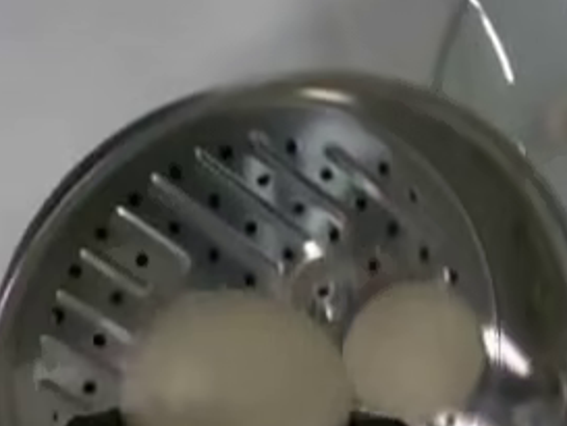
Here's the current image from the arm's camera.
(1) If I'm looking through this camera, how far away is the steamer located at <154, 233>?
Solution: Looks like 33.7 cm.
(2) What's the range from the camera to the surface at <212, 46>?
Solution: Close to 49.0 cm.
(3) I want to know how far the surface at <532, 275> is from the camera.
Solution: It's roughly 37.6 cm from the lens.
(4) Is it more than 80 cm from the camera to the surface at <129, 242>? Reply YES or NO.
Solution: NO
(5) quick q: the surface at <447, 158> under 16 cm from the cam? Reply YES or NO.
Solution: NO
